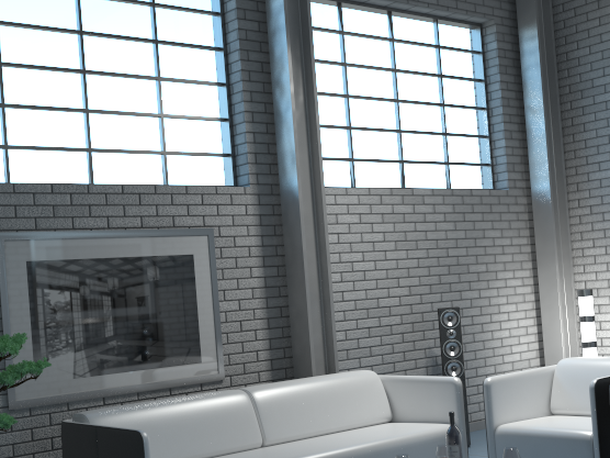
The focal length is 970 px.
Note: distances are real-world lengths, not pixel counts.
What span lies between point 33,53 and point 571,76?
4.76 metres

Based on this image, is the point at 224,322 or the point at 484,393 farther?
the point at 224,322

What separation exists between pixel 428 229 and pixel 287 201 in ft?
5.21

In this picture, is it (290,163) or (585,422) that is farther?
(290,163)

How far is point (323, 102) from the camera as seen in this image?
24.7 feet

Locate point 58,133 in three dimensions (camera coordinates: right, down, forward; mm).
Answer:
(-1532, -591, 6092)

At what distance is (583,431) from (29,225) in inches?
132

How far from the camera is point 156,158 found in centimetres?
652

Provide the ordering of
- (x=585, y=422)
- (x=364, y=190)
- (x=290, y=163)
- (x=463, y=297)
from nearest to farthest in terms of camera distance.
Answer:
(x=585, y=422)
(x=290, y=163)
(x=364, y=190)
(x=463, y=297)

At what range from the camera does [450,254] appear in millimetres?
7971

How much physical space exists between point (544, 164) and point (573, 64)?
930mm

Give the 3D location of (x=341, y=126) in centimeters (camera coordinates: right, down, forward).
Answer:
(28, -79, 759)

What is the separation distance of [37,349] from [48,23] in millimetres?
2039

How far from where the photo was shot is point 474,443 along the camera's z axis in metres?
7.35

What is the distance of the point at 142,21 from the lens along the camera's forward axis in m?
6.56

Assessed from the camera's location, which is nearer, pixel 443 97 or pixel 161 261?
pixel 161 261

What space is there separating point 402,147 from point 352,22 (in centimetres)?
107

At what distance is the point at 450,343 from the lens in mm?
7224

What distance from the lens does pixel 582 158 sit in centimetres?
853

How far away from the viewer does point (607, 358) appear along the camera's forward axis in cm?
589

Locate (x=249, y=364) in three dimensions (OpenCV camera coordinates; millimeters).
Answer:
(-377, 919, 6585)

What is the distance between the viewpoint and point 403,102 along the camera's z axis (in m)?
8.07

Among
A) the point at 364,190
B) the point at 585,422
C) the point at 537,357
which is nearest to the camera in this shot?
the point at 585,422
